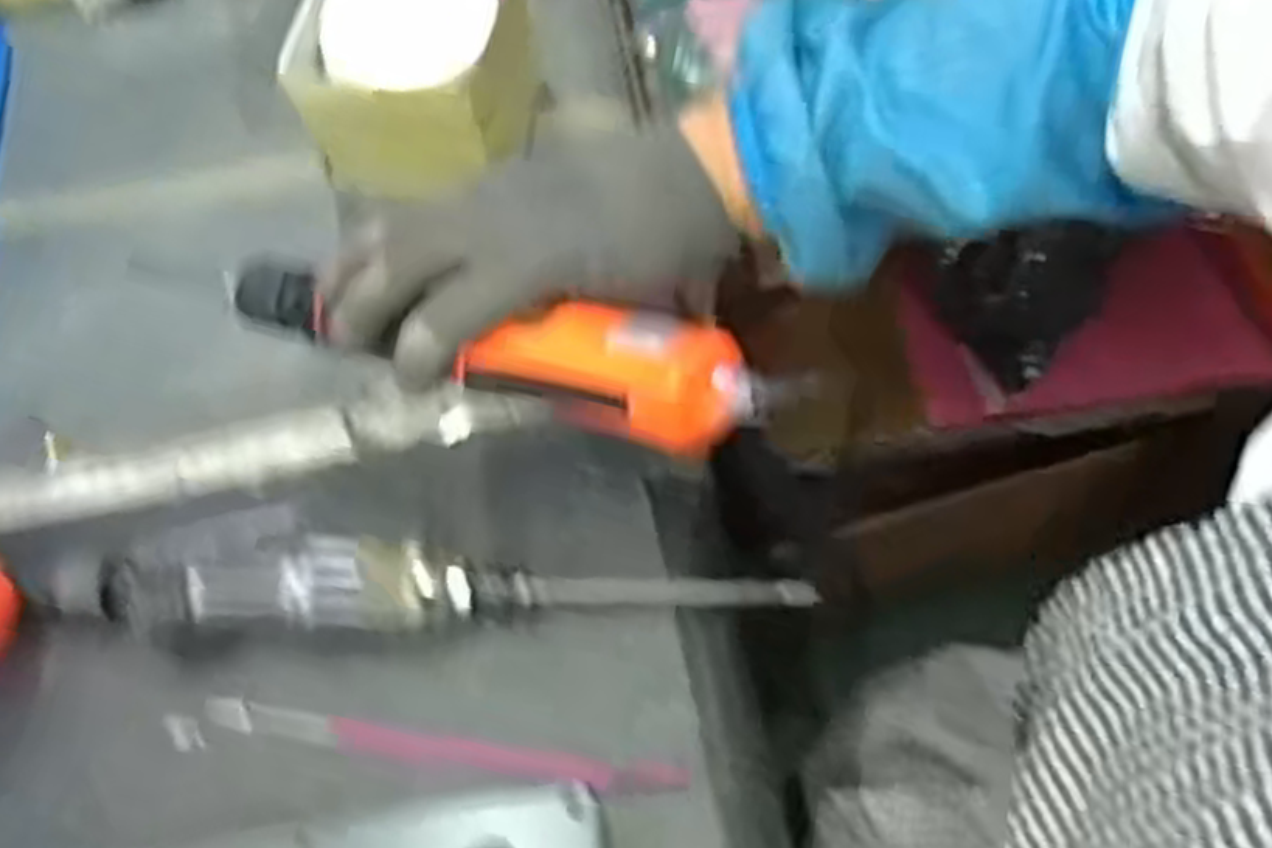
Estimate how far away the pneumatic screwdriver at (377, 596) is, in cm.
53.6
